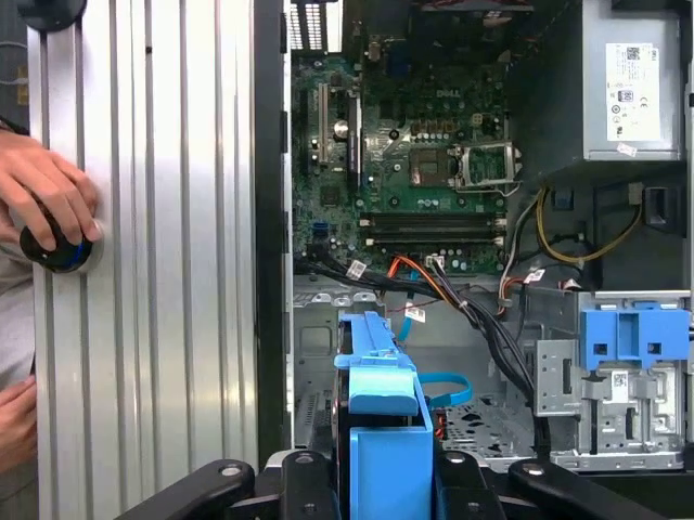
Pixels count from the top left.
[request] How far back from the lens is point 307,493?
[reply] 9.2cm.
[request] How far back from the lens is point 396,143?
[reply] 47.8cm.
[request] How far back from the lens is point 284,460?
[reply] 11.0cm.
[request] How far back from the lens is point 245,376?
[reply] 49.6cm.
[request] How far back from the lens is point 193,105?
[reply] 49.4cm.
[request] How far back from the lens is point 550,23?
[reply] 38.2cm.
